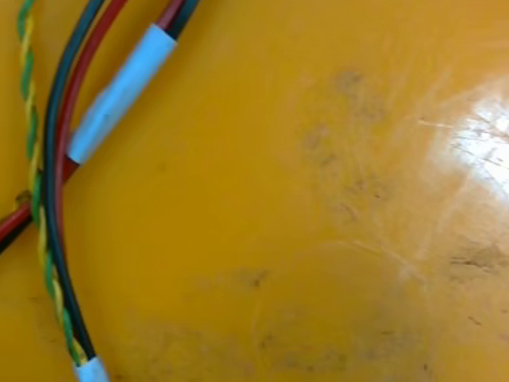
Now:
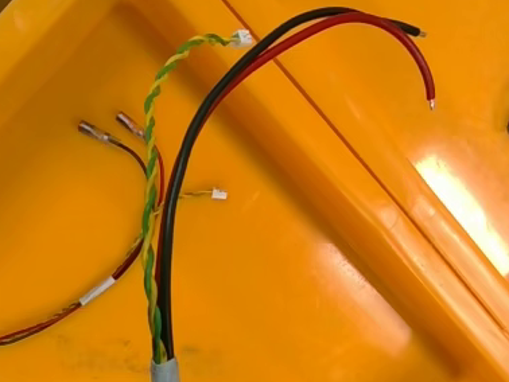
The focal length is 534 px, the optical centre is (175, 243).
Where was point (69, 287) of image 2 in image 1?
[22, 116]
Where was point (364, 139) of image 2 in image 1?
out of view
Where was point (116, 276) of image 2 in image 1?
[172, 26]
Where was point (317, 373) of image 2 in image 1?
out of view
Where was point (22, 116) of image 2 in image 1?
out of view
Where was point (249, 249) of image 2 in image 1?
out of view
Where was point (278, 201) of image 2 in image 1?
out of view
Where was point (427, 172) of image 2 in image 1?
out of view
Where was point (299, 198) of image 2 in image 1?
out of view
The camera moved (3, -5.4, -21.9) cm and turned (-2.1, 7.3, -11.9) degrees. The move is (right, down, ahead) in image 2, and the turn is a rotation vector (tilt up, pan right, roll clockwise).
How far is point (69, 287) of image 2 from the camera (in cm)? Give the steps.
Match in image 1: (22, 116)
Lens distortion: small
Without the rotation = (22, 116) rotated by (2.1, -7.3, 11.9) degrees = (-23, 51)
Disparity in y = 51 − 287 = -236 px
Pixels from centre = 51 − 243 = -192 px
Depth = (focal length × move down − pixels from centre × move ahead) / disparity = (534 × (-5.4) − (-192) × (-21.9)) / (-236) = (-2883.6 − 4204.8) / (-236) = -7088.4 / (-236) = 30.0 cm
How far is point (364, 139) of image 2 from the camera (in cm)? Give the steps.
Match in image 1: out of view, so can't triangulate
Depth by eye ≈ 22.5 cm
